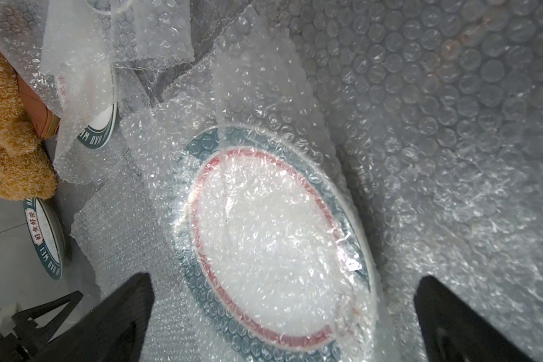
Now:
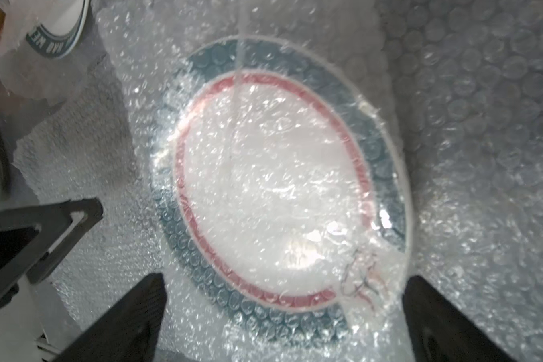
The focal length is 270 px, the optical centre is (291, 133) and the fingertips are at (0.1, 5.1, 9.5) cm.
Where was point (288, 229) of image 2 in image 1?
[281, 277]
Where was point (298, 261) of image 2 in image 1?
[291, 304]
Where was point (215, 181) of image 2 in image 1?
[221, 240]
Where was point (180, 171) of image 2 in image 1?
[195, 233]
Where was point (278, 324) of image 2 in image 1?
out of view
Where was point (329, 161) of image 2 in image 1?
[297, 218]
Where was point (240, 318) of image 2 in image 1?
[252, 360]
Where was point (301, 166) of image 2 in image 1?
[278, 224]
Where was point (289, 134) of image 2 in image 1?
[266, 198]
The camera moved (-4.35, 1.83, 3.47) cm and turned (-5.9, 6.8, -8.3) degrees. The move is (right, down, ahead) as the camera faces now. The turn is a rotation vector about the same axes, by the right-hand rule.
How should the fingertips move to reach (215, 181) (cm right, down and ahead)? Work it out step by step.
Same point in image 1: (221, 240)
Lens distortion: small
Corrected for the turn = (221, 240) rotated by (5.9, -6.8, 8.3) degrees = (176, 199)
Shift in x = 176 - 215 = -39 px
Pixels from centre = 176 - 291 = -115 px
Depth = (focal length · move right - pixels from centre · move ahead) / shift = (270 · (-4.35) - (-115) · 3.47) / (-39) = (-1174.5 - (-399.05)) / (-39) = -775.45 / (-39) = 19.9 cm
Right of the camera ≈ -5.6 cm
Down from the camera ≈ 3.3 cm
From the fingertips = (right, down, depth) - fingertips = (-5.6, 3.3, 19.9) - (0.1, 5.1, 9.5) = (-5.7, -1.8, 10.4) cm
Between the fingers? no
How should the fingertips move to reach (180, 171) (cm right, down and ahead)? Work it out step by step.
Same point in image 1: (195, 233)
Lens distortion: small
Corrected for the turn = (195, 233) rotated by (5.9, -6.8, 8.3) degrees = (149, 190)
Shift in x = 149 - 180 = -31 px
Pixels from centre = 149 - 291 = -142 px
Depth = (focal length · move right - pixels from centre · move ahead) / shift = (270 · (-4.35) - (-142) · 3.47) / (-31) = (-1174.5 - (-492.74)) / (-31) = -681.76 / (-31) = 22.0 cm
Right of the camera ≈ -9.0 cm
Down from the camera ≈ 2.9 cm
From the fingertips = (right, down, depth) - fingertips = (-9.0, 2.9, 22.0) - (0.1, 5.1, 9.5) = (-9.1, -2.2, 12.5) cm
Between the fingers? no
